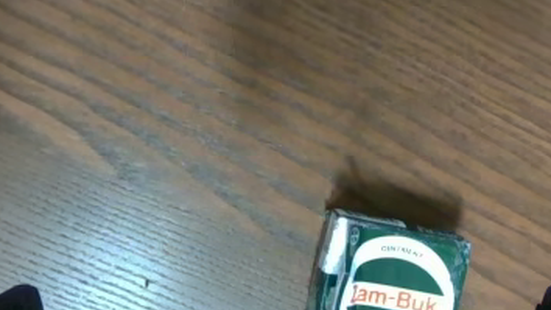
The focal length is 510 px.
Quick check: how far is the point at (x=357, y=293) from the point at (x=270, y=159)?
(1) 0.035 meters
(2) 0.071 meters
2
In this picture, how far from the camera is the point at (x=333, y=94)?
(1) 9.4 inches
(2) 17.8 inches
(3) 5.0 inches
1
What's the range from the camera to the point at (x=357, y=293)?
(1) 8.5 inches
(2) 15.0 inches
1
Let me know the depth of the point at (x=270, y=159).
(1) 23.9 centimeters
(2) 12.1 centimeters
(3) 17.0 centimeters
1
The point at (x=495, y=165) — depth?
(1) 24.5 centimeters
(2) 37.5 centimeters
1
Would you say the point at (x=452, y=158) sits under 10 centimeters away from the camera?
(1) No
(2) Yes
1
